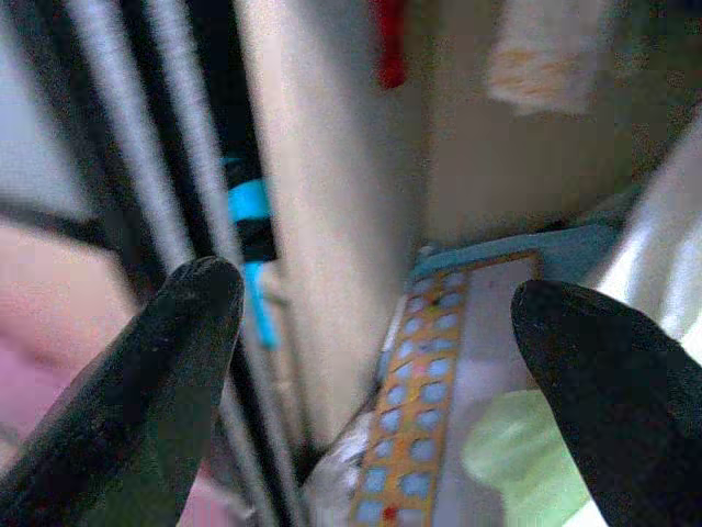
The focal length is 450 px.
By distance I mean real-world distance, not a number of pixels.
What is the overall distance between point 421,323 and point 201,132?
49.2cm

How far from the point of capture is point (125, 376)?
6.1cm

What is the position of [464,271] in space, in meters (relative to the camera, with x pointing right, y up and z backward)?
(0.171, -0.013, -0.695)

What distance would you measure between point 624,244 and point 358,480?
1.410 feet

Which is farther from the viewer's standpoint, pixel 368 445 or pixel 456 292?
pixel 456 292

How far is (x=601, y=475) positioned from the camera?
0.073 meters

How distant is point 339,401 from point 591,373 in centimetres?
52.2

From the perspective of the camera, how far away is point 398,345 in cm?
66.1

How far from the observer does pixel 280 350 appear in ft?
1.633

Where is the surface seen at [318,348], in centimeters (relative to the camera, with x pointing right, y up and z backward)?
(-3.8, -9.1, -47.7)

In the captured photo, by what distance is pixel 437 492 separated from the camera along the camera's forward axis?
48.0 centimetres

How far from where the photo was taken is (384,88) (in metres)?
0.461

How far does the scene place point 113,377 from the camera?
2.40 inches

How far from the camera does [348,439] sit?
581 millimetres

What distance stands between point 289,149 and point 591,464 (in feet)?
1.033

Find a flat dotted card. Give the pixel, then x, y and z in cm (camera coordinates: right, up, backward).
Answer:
[422,406], at (8.6, -18.1, -56.2)

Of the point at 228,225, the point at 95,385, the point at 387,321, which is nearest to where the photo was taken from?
the point at 95,385

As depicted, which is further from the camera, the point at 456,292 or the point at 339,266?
the point at 456,292
